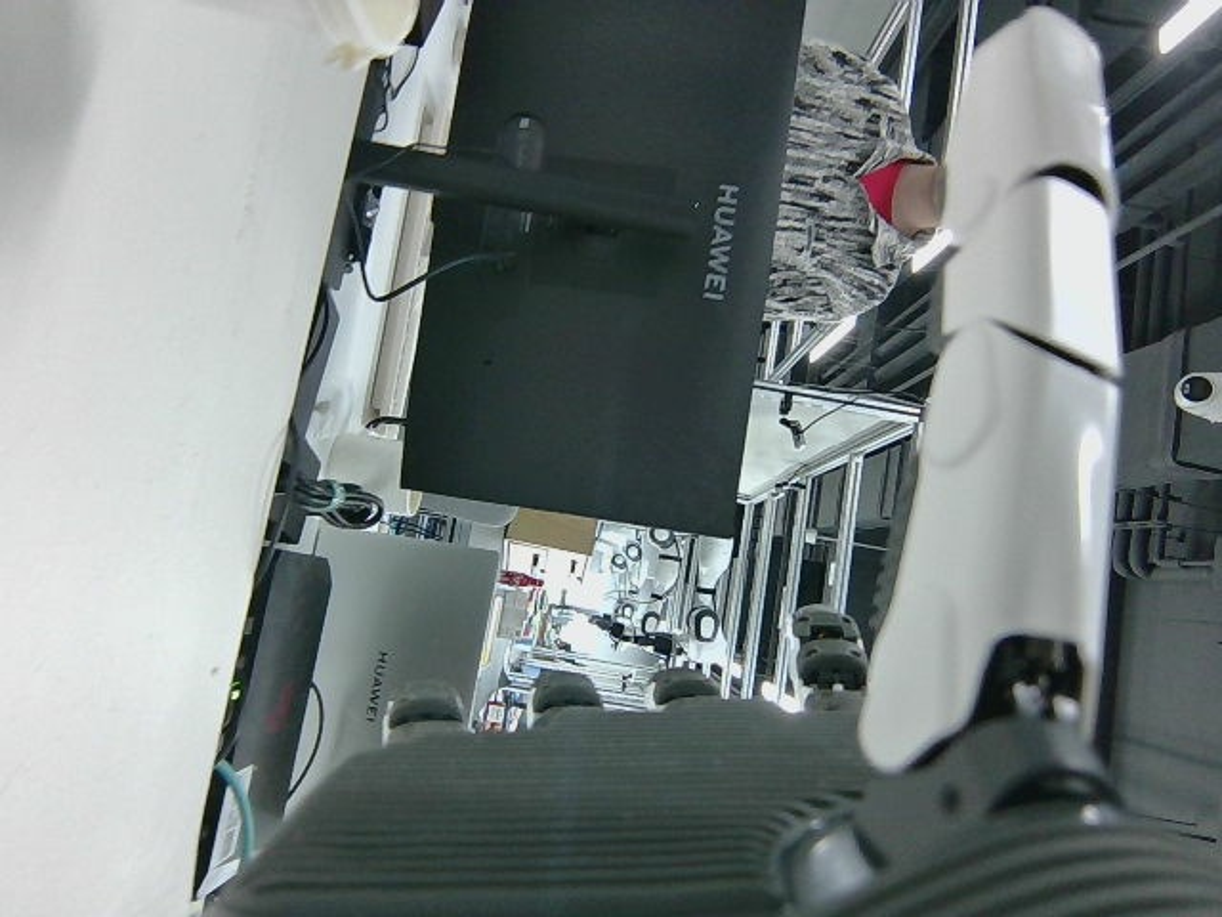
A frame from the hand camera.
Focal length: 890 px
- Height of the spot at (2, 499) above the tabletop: 0cm
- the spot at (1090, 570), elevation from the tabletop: 26cm
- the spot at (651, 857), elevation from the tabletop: 22cm
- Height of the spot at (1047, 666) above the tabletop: 25cm
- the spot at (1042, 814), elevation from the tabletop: 25cm
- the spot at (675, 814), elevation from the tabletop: 22cm
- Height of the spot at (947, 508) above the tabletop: 24cm
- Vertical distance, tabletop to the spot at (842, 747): 24cm
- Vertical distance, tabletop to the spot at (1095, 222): 26cm
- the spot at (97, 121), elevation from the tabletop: 0cm
